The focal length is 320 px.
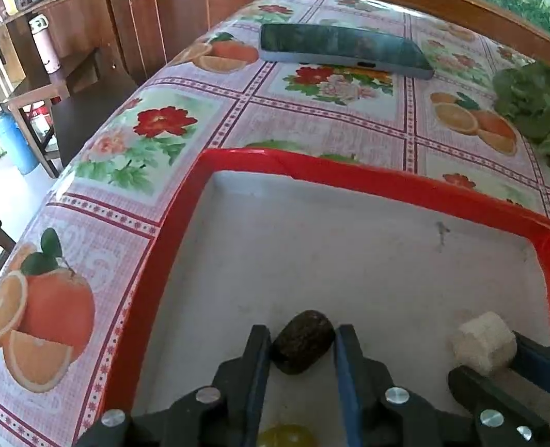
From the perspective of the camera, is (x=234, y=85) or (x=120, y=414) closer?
(x=120, y=414)

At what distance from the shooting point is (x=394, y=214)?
155mm

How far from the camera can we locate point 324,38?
267 mm

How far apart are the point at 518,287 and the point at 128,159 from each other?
9.42 inches

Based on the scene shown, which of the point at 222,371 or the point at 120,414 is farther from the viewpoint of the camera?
the point at 222,371

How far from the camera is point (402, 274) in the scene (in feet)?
0.464

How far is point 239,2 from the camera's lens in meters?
0.942

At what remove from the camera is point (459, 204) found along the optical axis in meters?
0.141

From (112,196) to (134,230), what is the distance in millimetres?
28

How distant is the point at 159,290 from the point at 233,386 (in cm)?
5.7

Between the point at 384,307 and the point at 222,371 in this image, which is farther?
the point at 384,307

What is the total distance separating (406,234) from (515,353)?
8.1 centimetres

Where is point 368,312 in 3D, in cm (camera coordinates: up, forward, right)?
(-3.9, 13.1, 4.1)

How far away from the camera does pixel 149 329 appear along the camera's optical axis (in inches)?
4.51

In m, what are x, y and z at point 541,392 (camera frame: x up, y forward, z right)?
(-0.084, 0.101, 0.135)

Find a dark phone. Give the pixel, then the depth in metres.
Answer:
(341,49), 0.255 metres

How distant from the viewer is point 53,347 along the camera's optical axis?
114 mm

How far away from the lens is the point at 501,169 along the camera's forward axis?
0.192 m
